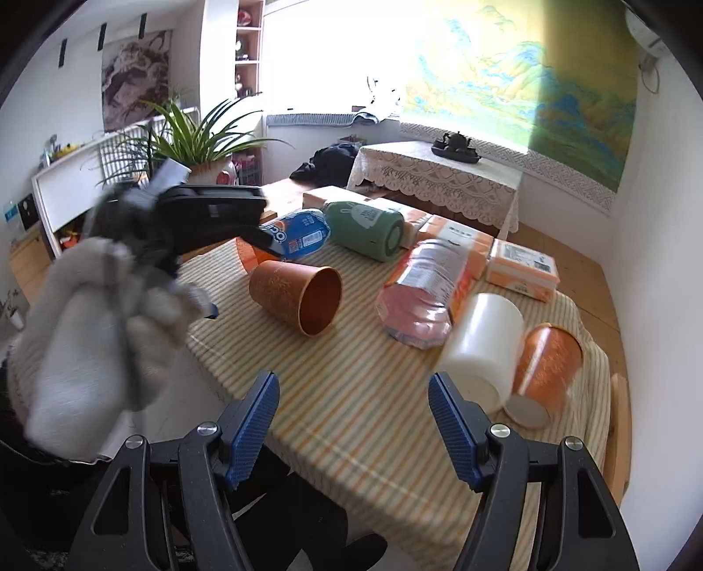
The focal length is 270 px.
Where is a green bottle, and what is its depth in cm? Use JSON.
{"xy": [369, 230], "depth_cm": 35.5}
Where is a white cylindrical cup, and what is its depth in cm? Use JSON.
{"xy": [479, 355], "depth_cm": 18.9}
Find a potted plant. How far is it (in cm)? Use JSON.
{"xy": [201, 147], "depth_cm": 40.9}
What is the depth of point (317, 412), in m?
0.223
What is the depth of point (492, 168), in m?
1.058
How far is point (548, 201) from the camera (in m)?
1.245
